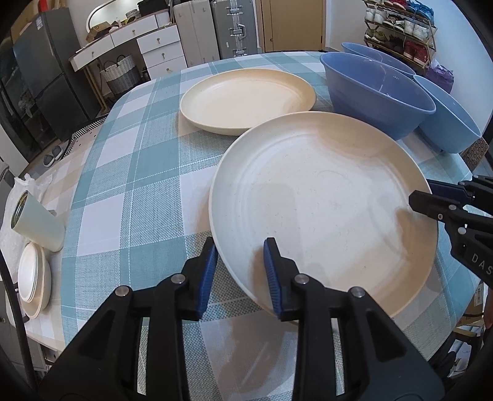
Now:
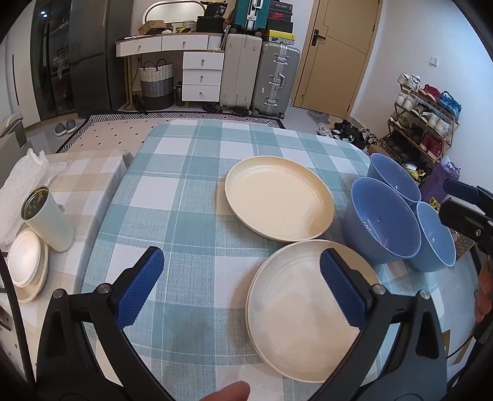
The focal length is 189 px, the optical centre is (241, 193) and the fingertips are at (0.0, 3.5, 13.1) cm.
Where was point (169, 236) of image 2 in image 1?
[131, 175]
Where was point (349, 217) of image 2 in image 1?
[334, 86]
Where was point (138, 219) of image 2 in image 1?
[103, 175]
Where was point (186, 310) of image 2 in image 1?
[152, 249]
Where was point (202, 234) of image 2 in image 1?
[165, 160]
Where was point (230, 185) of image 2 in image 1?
[188, 106]
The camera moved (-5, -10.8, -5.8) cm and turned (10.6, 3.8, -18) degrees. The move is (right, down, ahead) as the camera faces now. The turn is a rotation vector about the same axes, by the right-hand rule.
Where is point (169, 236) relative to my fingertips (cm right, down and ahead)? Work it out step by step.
In image 1: (131, 175)
Lens distortion: too large to triangulate
Depth ~ 30.4 cm
Right of the camera ~ -12.3 cm
Down from the camera ~ 7.5 cm
From the fingertips = (right, down, depth) - fingertips = (-12.3, 7.5, 30.4) - (0.0, 3.5, 13.1) = (-12.3, 4.0, 17.3) cm
Is that point where the fingertips would close? no
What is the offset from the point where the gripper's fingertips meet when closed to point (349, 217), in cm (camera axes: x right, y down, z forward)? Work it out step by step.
In image 1: (334, 86)
Lens distortion: too large to triangulate
Depth ~ 29.9 cm
Right of the camera ~ 19.5 cm
Down from the camera ~ 4.4 cm
From the fingertips = (right, down, depth) - fingertips = (19.5, 4.4, 29.9) - (0.0, 3.5, 13.1) = (19.5, 0.9, 16.8) cm
Is that point where the fingertips would close? no
